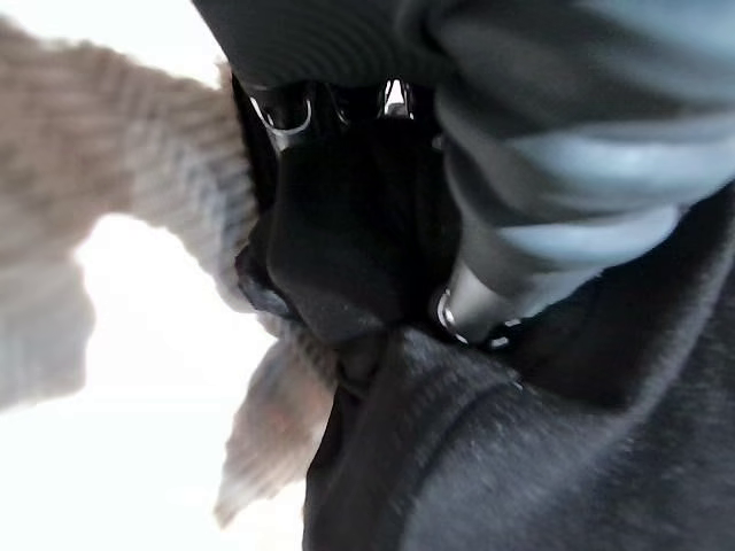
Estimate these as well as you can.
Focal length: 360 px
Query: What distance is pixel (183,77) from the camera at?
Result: 135 mm from the camera.
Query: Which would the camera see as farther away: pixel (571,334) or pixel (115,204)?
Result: Pixel (115,204) is more distant.
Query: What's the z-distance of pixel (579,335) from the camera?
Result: Roughly 80 mm.
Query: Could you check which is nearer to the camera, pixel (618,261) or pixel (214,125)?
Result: Should be pixel (618,261).
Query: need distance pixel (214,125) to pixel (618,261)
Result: Approximately 145 mm.
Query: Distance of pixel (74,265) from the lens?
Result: Its depth is about 119 mm.
